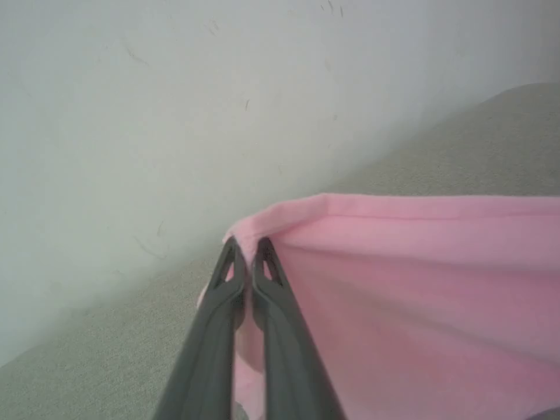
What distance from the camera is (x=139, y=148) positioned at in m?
0.370

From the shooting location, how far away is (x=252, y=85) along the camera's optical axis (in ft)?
1.304

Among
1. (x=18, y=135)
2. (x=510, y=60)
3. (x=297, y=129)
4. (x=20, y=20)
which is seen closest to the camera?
(x=20, y=20)

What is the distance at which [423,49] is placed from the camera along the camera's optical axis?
1.654ft

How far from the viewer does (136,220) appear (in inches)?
16.65

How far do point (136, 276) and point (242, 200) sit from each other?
0.225 metres

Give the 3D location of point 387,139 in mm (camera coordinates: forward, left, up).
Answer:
(582, -213, 141)

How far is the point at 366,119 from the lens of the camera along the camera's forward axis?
52.9cm

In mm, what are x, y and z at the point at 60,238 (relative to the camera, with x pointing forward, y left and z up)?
(382, 315, -41)

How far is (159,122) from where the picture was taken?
0.365 metres

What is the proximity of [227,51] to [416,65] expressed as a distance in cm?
35.4

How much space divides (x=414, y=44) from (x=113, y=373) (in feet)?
2.074

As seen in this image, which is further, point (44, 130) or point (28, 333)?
point (28, 333)

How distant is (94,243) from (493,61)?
843 millimetres

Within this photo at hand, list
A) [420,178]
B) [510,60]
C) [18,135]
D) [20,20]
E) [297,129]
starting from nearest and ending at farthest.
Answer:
[20,20] < [18,135] < [420,178] < [297,129] < [510,60]

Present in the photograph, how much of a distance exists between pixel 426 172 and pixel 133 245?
45.1cm

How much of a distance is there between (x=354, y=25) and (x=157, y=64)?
0.955 ft

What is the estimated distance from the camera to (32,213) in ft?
1.139

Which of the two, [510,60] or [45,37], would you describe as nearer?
[45,37]

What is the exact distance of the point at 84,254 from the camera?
1.353ft

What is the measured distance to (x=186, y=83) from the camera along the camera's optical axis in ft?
1.166

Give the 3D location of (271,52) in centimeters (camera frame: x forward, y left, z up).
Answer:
(38.6, 1.2, 21.6)

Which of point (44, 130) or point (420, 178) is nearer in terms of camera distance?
point (44, 130)
